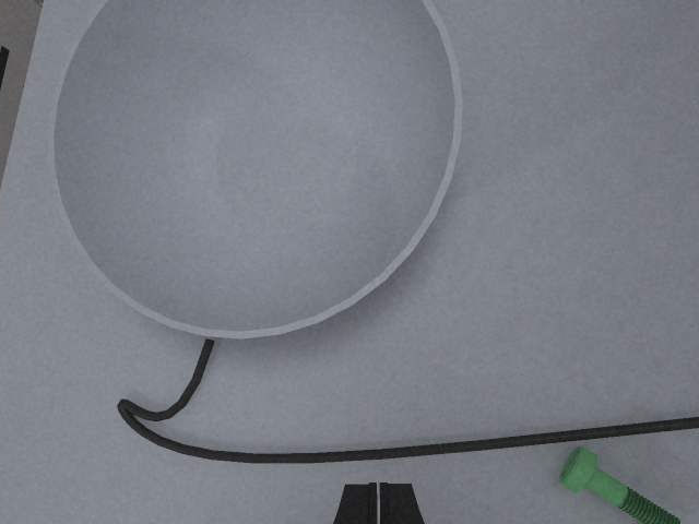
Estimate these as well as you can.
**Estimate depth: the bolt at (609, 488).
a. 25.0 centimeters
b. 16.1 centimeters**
a

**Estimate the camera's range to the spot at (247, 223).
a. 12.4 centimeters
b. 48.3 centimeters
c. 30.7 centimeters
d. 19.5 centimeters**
c

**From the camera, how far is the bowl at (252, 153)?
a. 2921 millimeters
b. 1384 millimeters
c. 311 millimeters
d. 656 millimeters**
c

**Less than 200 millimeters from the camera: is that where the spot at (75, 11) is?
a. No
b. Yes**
a

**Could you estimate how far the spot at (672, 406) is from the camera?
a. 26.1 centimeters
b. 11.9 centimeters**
a

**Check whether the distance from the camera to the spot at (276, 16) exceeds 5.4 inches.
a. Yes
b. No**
a

